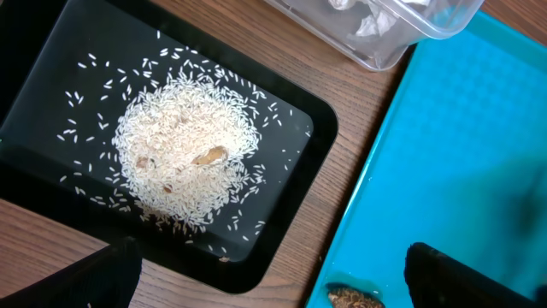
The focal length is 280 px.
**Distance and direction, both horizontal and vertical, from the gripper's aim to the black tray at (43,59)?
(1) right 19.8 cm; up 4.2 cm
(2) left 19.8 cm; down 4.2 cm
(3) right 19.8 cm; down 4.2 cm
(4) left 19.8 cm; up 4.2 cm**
4

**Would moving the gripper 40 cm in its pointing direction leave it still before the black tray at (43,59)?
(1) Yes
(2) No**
2

